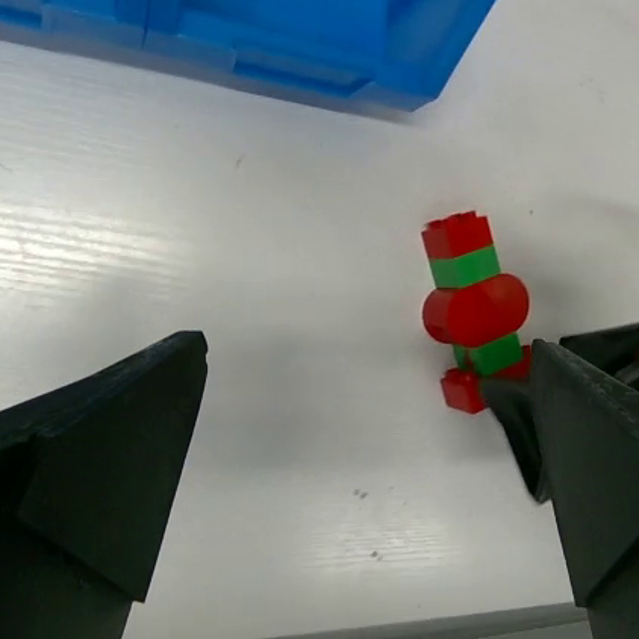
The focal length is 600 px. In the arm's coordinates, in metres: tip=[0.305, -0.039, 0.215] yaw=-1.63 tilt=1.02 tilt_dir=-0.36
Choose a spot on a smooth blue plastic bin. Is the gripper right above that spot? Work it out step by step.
Smooth blue plastic bin: pixel (291, 5)
Going straight down, the gripper lands at: (221, 332)
Error right in the image ~ 0.035 m
Error up in the image ~ 0.192 m
Image right, in the arm's axes = (cos(yaw), sin(yaw)) = (cos(-1.63), sin(-1.63)) = (-0.059, -0.998)
Image up, in the arm's axes = (-sin(yaw), cos(yaw)) = (0.998, -0.059)
Move = error right * image right + error up * image up = 0.035 * (-0.059, -0.998) + 0.192 * (0.998, -0.059) = (0.190, -0.046) m
Goal = tip + move = (0.305, -0.039) + (0.190, -0.046) = (0.495, -0.085) m
Length of the move = sqrt(0.190**2 + (-0.046)**2) = 0.195 m
Lined up (within 0.02 m)? 0.195 >= 0.02, so no
